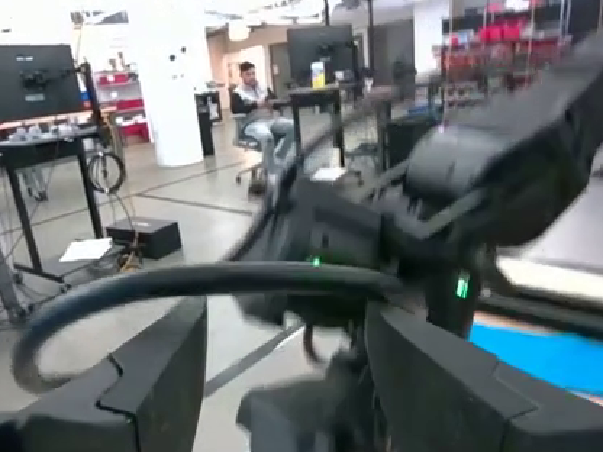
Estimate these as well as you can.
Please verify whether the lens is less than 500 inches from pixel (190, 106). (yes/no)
Yes.
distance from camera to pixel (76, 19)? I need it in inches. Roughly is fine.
~183 inches.
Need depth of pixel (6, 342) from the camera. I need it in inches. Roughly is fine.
~88 inches.
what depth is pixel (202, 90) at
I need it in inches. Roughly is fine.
~206 inches.
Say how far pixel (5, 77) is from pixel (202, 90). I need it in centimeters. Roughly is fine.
~306 centimeters.
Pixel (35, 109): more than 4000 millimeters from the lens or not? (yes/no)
No.
